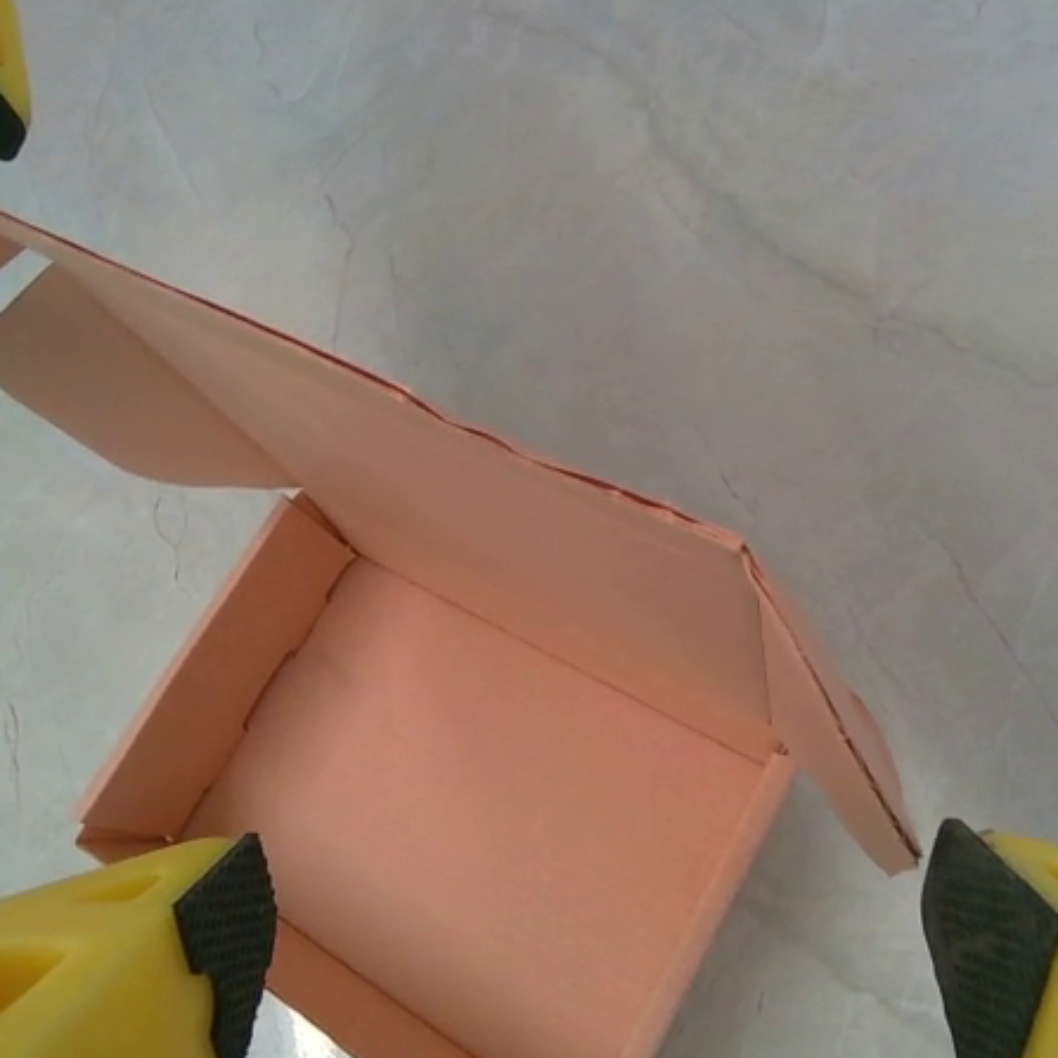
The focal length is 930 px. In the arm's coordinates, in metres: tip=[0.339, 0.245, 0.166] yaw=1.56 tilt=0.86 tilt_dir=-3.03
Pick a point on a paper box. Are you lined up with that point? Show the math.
Paper box: at (510, 706)
Where the gripper would land if lowered straight down: (689, 910)
Error right in the picture ≈ -0.048 m
Error up in the picture ≈ 0.055 m
Picture right, in the arm's axes = (cos(yaw), sin(yaw)) = (cos(1.56), sin(1.56)) = (0.011, 1.000)
Picture up, in the arm's axes = (-sin(yaw), cos(yaw)) = (-1.000, 0.011)
Move = error right · picture right + error up · picture up = -0.048 · (0.011, 1.000) + 0.055 · (-1.000, 0.011) = (-0.056, -0.047) m
Goal = tip + move = (0.339, 0.245) + (-0.056, -0.047) = (0.283, 0.198) m
Length of the move = √((-0.056)² + (-0.047)²) = 0.073 m
Lined up (within 0.02 m)? 0.073 ≥ 0.02, so no
